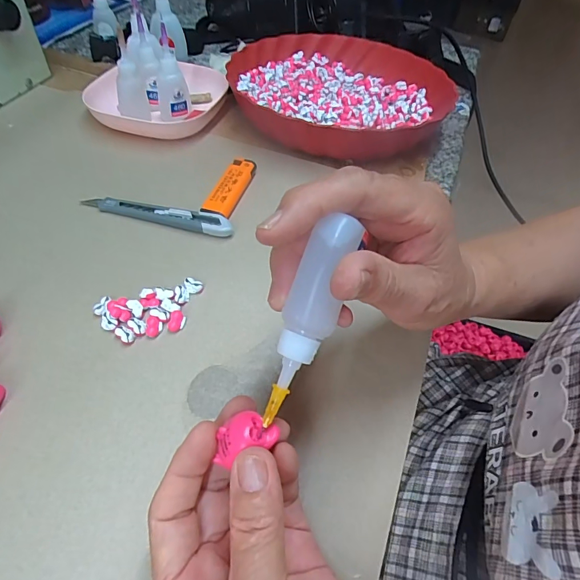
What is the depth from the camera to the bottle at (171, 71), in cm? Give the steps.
Edge pixels: (161, 21), (173, 121)
Real span across the view ≈ 10.2 cm
Span in the image = √((173 − 161)² + (121 − 21)²) = 101 px
Focal length ≈ 400 px
Distance from the camera = focal length × real span / span in the image = 400 × 10.2 / 101 = 40.4 cm
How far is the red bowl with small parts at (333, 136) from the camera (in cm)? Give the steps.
Edge pixels: (227, 67), (454, 108)
Real span across the view ≈ 25.8 cm
Span in the image = √((454 − 227)² + (108 − 67)²) = 231 px
Distance from the camera = focal length × real span / span in the image = 400 × 25.8 / 231 = 44.7 cm
